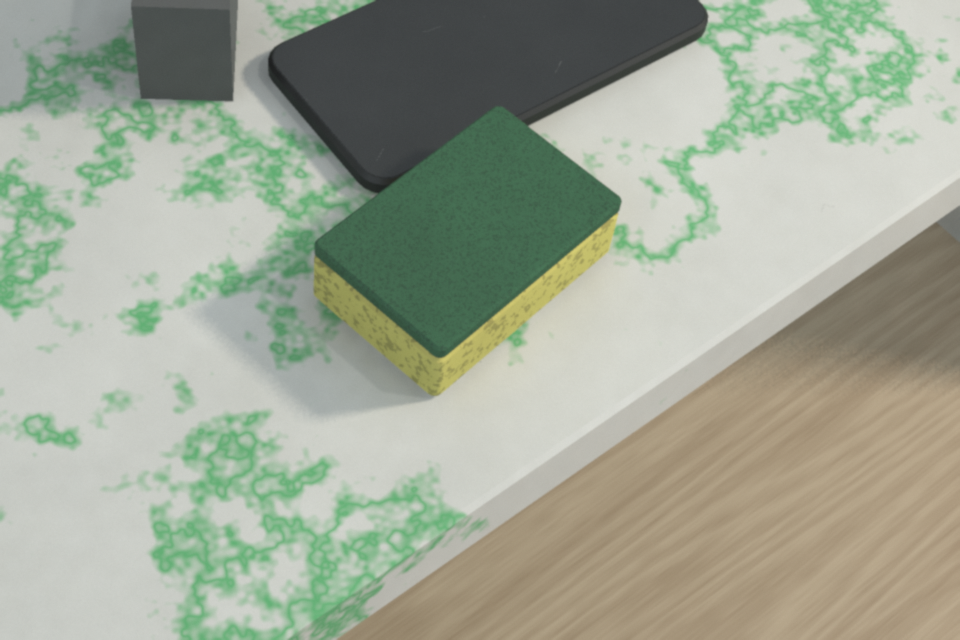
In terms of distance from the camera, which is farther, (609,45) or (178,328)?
(609,45)

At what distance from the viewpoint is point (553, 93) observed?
613 millimetres

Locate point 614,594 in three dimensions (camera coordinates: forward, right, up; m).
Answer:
(1.245, 0.100, -0.203)

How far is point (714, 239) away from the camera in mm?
593

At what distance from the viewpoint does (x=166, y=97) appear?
1.982ft

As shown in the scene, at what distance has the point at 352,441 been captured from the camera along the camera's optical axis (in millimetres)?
533

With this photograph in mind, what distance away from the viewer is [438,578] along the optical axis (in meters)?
1.24

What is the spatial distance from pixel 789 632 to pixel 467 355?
0.77 meters

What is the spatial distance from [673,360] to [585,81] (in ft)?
0.39

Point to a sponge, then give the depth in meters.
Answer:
[464,248], 0.543 meters

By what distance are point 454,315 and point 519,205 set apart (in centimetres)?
5.0

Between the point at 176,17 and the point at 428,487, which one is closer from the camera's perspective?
the point at 428,487

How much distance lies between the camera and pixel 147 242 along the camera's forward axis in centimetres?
56.9

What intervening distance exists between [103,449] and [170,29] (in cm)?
15.0

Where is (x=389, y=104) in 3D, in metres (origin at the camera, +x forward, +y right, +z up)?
(0.603, -0.032, 0.077)

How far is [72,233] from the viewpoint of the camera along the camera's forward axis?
56.8 centimetres

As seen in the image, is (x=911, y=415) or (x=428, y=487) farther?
(x=911, y=415)

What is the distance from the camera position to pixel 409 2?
633mm
